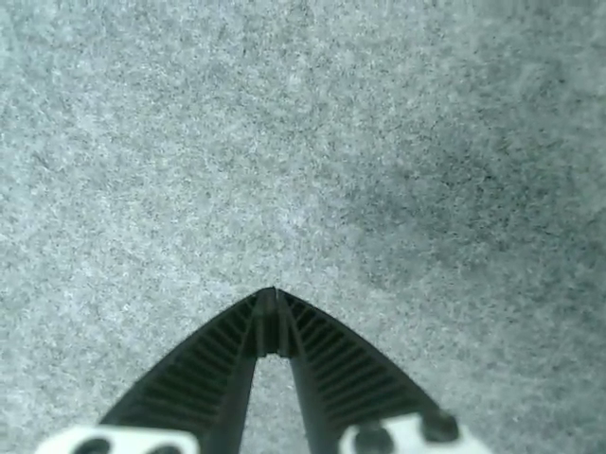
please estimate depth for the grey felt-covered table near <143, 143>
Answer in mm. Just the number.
181

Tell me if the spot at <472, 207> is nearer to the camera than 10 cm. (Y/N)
N

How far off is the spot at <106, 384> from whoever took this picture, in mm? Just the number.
203

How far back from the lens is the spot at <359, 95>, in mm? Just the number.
174

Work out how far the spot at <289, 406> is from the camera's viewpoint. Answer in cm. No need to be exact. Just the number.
20

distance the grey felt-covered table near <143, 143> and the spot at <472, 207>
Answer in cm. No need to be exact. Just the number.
14

